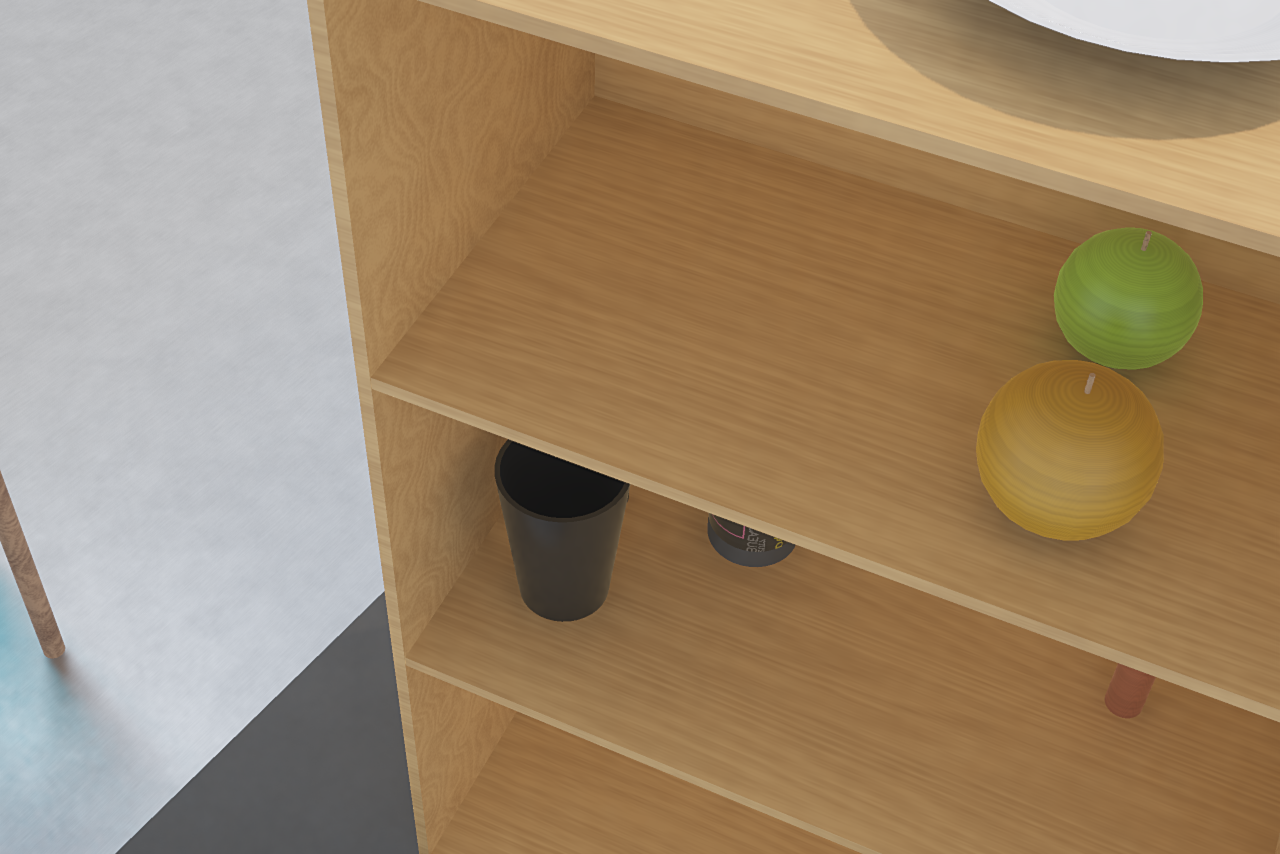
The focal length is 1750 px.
Prompt: What distance separates the cup located at (559, 548) from the camera?
Response: It's 959 millimeters away.

Prompt: I'd like to know the distance between the spot at pixel (609, 795) and the cup located at (559, 548).
Response: The distance is about 314 millimeters.

Prompt: Tell me how far into the scene the spot at pixel (752, 538) sits, measured from the camera.
Response: The depth is 1034 millimeters.

Prompt: Okay, how far behind the spot at pixel (547, 712) does the spot at pixel (523, 774) sit?
Response: By about 237 millimeters.

Prompt: Has the spot at pixel (609, 795) got more than 700 millimeters of space between it and the camera?
Response: yep

Prompt: In this picture, how far from the camera is the spot at pixel (471, 198)?
Response: That's 873 millimeters.

Prompt: the camera and the spot at pixel (257, 46) less than 1800 millimeters apart?
Response: nope

Prompt: From where this photo was taken, how far away is the spot at pixel (736, 185)?
Response: Looks like 936 millimeters.

